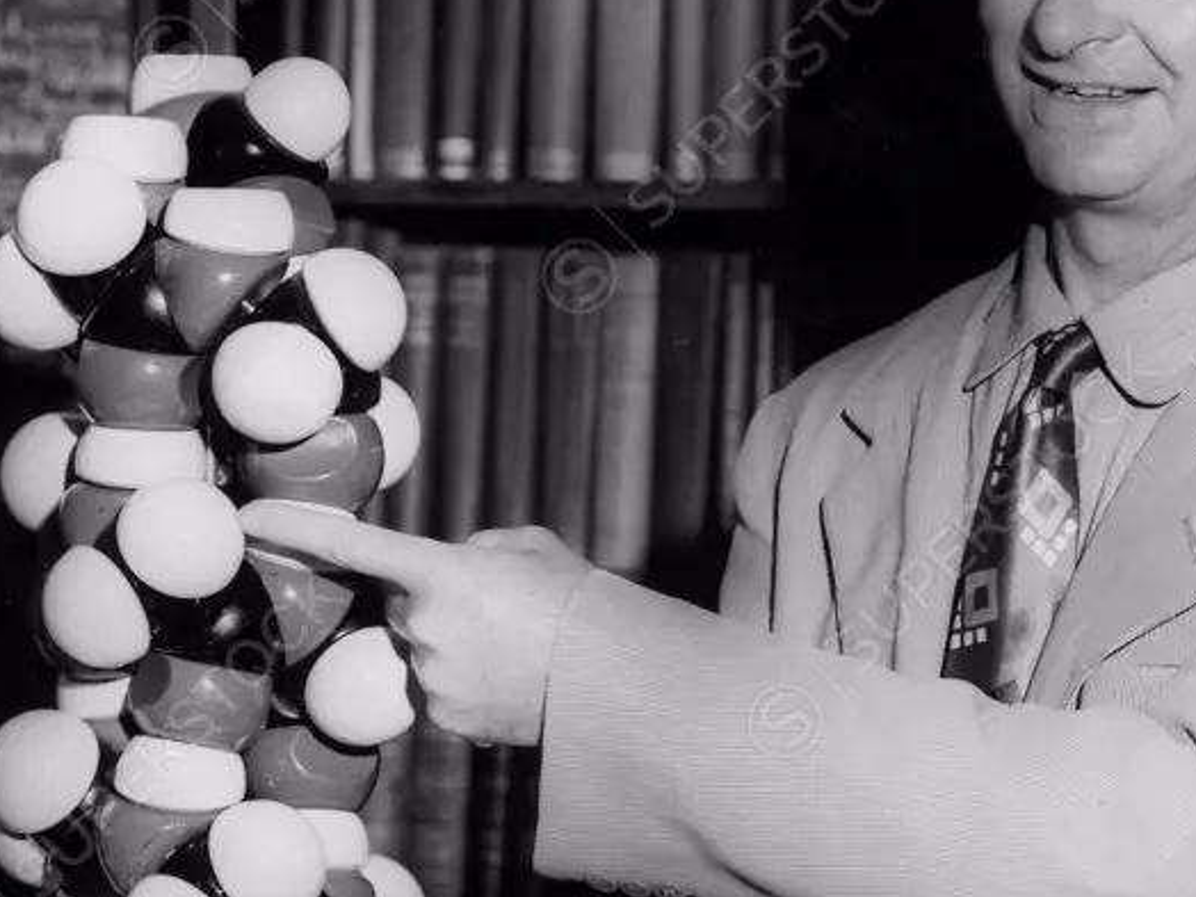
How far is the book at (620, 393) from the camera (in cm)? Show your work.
Opposite edges: (634, 252), (618, 572)
True size ~ 26.6 cm
Apparent size = sqrt((634 - 618)**2 + (572 - 252)**2) = 320 px
Focal length ~ 2590 px
Distance = focal length * true size / apparent size = 2590 * 26.6 / 320 = 215.3 cm
